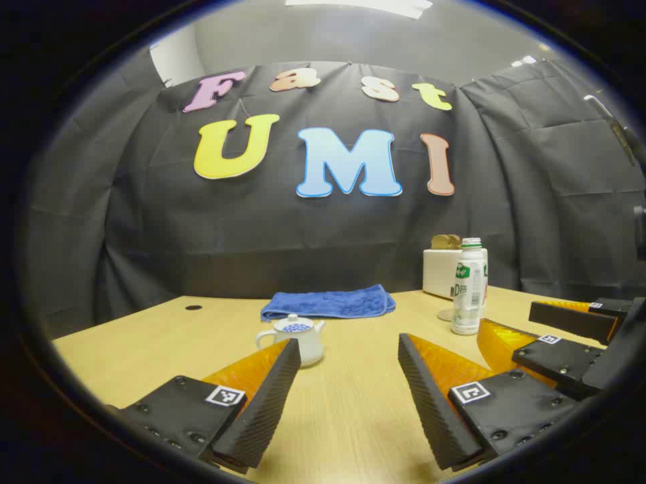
| the blue-patterned lid at (297, 327) z-depth (millimeters) | 301 |
| measured depth of the folded blue towel at (329, 304) (millimeters) | 562 |
| closer to camera (the surface at (383, 195) vs the small round coaster at (446, 314)) | small round coaster at (446, 314) |
| the surface at (265, 171) camera distance (millimeters) | 734 |
| measured depth of the surface at (342, 161) (millimeters) | 746 |
| camera distance the surface at (264, 291) minus the surface at (468, 296) (millimeters) | 407 |
| direct distance the surface at (344, 210)–the blue-patterned lid at (297, 327) (millimeters) | 522 |
| depth reading for the surface at (344, 210) (millimeters) | 734 |
